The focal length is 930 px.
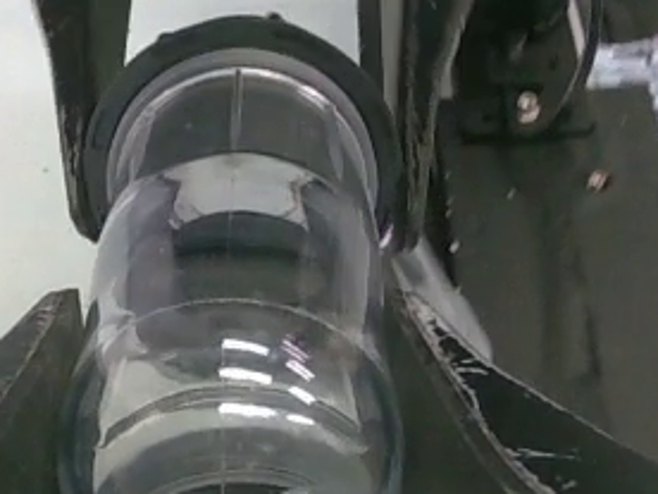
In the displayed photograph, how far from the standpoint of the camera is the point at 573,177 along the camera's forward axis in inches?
18.59

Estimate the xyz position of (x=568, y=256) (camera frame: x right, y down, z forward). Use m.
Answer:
(0.111, 0.004, 0.447)

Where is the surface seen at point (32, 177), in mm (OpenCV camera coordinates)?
(-159, -37, 484)

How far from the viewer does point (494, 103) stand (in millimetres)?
495

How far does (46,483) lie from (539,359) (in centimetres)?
34.1

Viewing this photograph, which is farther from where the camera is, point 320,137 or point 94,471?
point 320,137

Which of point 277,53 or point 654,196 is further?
point 654,196

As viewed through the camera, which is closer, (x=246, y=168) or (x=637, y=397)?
(x=246, y=168)

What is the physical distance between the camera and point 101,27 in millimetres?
194

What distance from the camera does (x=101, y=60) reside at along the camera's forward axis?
0.196 meters

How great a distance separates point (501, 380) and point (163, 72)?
8.6cm

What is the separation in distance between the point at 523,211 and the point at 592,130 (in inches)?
2.53

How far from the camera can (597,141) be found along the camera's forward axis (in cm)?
48.5

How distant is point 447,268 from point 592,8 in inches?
7.24

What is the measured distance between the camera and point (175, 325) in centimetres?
11.7

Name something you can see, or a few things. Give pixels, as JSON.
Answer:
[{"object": "ring", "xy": [239, 63]}]

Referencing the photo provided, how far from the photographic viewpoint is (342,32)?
0.544 meters

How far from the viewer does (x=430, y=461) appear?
0.108 meters
